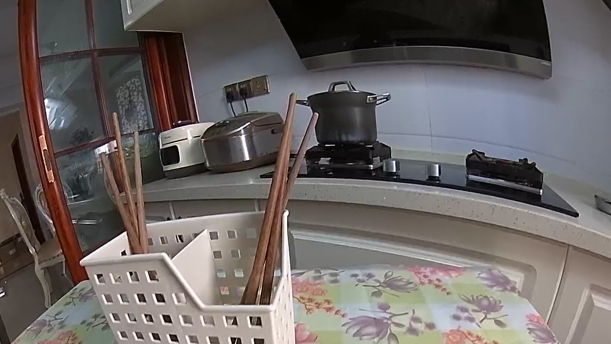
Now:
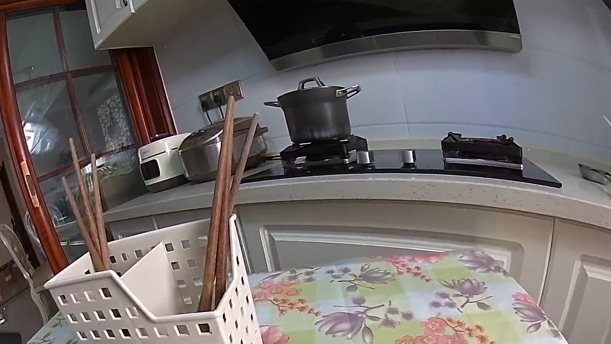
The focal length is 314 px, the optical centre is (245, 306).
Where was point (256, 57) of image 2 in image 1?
[286, 54]
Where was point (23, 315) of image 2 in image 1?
[23, 290]
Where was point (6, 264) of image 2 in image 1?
[11, 238]
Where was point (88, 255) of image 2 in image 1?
[124, 236]
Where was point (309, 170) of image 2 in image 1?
[332, 172]
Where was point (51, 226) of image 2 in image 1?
[64, 203]
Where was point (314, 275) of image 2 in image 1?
[339, 277]
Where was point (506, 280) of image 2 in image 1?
[521, 301]
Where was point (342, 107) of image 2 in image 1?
[371, 114]
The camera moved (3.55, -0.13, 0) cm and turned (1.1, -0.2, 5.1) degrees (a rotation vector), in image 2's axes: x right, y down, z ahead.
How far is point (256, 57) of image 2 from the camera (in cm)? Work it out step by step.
Match in image 1: (286, 54)
Lens distortion: too large to triangulate
Depth ≈ 100.8 cm
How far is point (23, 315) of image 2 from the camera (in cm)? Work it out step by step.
Match in image 1: (23, 290)
Lens distortion: too large to triangulate
Depth ≈ 309.4 cm
